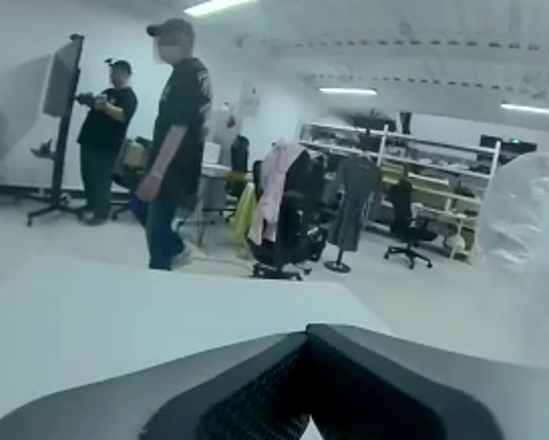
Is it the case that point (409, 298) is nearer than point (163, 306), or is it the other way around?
point (163, 306)

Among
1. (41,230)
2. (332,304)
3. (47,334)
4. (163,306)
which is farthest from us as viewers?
(41,230)

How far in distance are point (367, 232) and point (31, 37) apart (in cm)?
538.8

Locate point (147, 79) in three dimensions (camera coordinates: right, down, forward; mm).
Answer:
(-1652, -1751, 3465)

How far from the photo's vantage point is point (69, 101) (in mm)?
2218

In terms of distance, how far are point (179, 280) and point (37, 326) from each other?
1.069 ft

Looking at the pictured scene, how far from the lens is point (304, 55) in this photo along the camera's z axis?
13.676ft

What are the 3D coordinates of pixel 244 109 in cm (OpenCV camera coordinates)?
(-49.0, -172.9, 454.4)

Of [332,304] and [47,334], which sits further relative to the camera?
[332,304]

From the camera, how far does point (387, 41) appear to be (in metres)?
3.277

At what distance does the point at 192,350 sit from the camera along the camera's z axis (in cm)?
49.0

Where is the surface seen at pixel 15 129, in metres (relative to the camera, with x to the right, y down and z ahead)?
(-2.799, -0.854, 2.621)

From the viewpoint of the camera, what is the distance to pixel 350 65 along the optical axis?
14.449 feet

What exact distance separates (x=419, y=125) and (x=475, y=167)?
1.164 metres

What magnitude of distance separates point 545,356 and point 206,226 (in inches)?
139.90

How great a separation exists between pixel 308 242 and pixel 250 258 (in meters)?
1.046

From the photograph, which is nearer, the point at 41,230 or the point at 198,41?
the point at 41,230

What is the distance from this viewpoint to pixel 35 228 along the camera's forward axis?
2320mm

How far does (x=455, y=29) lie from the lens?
97.84 inches

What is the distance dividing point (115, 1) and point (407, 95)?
4.488m

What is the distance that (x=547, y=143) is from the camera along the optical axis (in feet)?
12.551

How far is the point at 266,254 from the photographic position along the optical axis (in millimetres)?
2042

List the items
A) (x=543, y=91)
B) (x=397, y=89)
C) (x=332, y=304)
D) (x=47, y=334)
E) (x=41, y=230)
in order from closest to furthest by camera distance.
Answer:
(x=47, y=334), (x=332, y=304), (x=41, y=230), (x=543, y=91), (x=397, y=89)
